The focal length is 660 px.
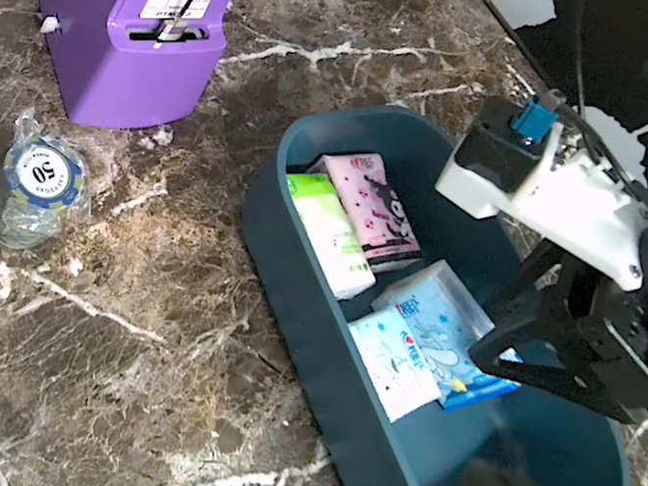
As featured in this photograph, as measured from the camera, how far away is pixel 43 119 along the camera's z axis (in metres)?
0.370

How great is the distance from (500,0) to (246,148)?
487 mm

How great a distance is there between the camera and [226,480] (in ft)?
1.193

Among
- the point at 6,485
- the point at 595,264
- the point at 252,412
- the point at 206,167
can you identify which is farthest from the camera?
the point at 206,167

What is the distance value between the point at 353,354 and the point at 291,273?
56mm

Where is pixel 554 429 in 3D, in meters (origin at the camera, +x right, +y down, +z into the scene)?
(0.127, 0.098, 0.472)

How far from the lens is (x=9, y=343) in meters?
0.314

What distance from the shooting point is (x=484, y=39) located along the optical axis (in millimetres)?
704

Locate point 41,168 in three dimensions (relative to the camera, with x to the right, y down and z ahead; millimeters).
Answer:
(-138, -33, 303)

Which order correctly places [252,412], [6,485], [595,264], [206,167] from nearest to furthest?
[6,485], [595,264], [252,412], [206,167]

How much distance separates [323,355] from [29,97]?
0.723ft

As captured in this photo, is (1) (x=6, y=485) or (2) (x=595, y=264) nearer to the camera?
(1) (x=6, y=485)

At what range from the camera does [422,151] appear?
0.480 m

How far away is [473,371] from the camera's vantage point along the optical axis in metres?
0.436

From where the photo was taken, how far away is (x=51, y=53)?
0.389 meters

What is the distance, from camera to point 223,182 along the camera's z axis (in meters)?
0.437

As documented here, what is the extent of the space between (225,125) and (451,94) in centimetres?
25.2

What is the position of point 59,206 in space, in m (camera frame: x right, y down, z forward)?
(-0.128, -0.016, 0.305)

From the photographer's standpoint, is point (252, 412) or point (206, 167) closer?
point (252, 412)

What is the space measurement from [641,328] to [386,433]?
0.117m

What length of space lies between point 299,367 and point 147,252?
0.106 m

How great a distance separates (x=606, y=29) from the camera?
30.28 inches

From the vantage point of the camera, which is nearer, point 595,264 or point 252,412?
point 595,264
